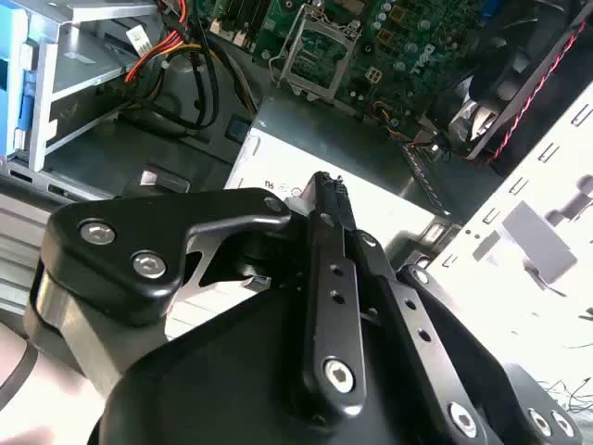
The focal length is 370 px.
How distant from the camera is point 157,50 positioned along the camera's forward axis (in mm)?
277

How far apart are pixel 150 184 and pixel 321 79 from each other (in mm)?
175

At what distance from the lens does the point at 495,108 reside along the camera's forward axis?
0.732 ft

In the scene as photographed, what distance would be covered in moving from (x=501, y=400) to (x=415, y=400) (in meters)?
0.028

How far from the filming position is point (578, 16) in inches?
6.79

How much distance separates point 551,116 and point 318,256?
170 mm

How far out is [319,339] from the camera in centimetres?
6.8

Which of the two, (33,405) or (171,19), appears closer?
(171,19)

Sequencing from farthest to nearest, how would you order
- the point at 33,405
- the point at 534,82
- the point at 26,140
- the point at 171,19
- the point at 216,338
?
the point at 33,405 > the point at 171,19 > the point at 26,140 > the point at 534,82 > the point at 216,338

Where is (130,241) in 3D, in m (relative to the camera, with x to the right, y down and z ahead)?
(-0.035, 0.004, 0.077)

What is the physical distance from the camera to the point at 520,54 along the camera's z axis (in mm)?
210

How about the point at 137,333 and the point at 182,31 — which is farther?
the point at 182,31

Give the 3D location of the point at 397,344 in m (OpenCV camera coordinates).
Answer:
(0.023, 0.028, 0.081)

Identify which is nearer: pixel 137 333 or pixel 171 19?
pixel 137 333

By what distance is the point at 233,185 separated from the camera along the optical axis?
8.88 inches

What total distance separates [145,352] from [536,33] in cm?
25.9

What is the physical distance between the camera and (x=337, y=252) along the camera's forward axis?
103 mm

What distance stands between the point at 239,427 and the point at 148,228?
0.047 m

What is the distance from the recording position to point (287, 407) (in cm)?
6.2

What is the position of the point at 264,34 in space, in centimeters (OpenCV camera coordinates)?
(-2.6, -15.7, 30.8)

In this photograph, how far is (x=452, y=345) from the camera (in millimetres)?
98

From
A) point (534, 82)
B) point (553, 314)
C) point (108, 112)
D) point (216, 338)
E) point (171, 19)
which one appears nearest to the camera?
point (216, 338)

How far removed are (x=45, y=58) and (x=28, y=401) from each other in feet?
1.200
